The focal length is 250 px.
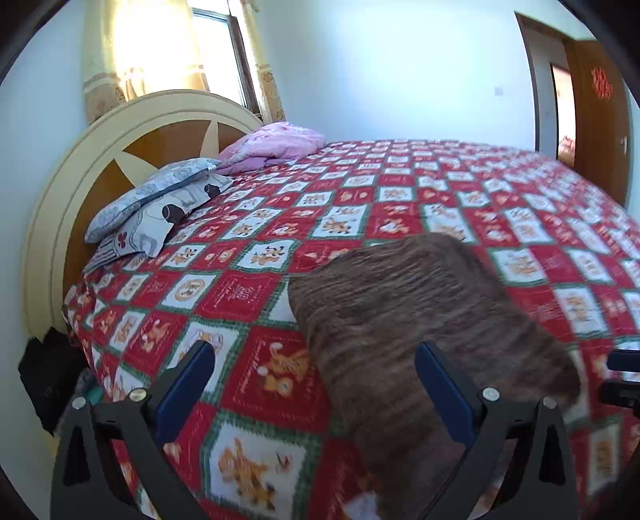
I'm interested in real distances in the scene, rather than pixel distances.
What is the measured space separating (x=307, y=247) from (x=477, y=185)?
48.5cm

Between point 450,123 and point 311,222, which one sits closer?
point 311,222

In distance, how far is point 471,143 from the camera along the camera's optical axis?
3.303 feet

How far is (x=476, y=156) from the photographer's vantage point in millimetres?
736

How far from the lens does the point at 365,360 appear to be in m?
0.145

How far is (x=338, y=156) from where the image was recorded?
3.124 ft

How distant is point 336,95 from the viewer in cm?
174.7

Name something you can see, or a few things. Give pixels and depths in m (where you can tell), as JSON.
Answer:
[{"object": "round headboard", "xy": [108, 148]}, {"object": "pink folded quilt", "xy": [276, 144], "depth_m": 0.999}, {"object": "wooden door", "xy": [596, 120]}]

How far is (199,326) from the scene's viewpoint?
0.255 meters

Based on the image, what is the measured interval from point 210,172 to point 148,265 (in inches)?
17.76

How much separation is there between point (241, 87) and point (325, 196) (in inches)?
60.98

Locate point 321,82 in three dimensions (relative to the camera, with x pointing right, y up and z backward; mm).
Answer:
(80, 1690, -1693)

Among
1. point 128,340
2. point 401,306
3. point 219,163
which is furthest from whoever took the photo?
point 219,163

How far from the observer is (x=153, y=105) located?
0.703 metres

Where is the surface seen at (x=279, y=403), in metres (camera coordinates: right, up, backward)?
(-0.026, -0.103, -0.171)

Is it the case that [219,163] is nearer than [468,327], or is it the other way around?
[468,327]

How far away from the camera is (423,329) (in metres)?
0.161

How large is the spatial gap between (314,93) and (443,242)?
7.223 feet
